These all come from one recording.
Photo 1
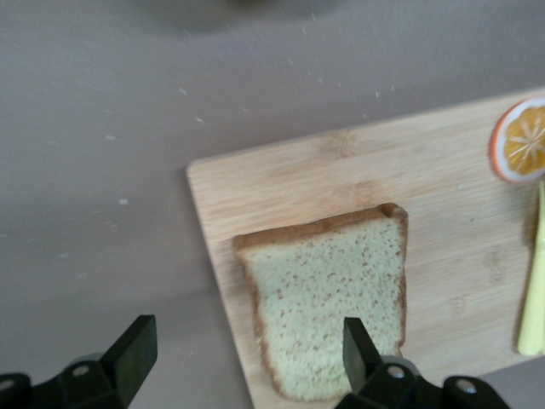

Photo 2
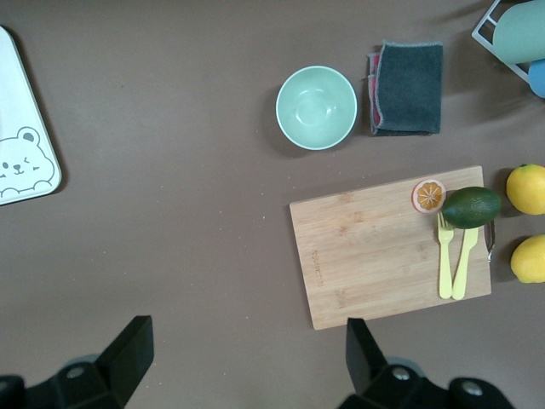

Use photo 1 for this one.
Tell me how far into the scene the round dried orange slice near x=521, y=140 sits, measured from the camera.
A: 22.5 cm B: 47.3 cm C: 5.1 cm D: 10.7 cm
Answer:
A
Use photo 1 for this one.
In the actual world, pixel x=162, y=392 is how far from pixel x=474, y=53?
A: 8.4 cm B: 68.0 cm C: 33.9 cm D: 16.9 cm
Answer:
C
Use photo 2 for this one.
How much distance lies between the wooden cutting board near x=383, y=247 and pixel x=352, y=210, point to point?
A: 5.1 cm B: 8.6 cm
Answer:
B
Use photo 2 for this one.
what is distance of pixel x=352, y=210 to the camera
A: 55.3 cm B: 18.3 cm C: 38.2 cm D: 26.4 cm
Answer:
A
